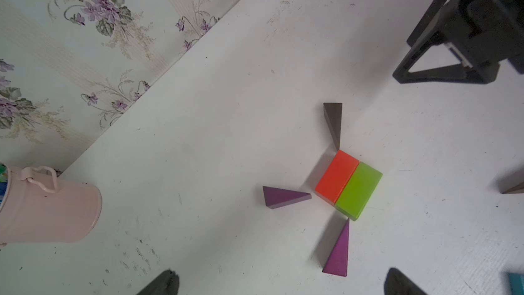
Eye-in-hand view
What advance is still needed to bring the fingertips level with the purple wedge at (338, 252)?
About 0.104 m.

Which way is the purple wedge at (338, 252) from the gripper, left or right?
Right.

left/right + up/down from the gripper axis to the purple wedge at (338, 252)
0.064 m to the right, 0.103 m down.

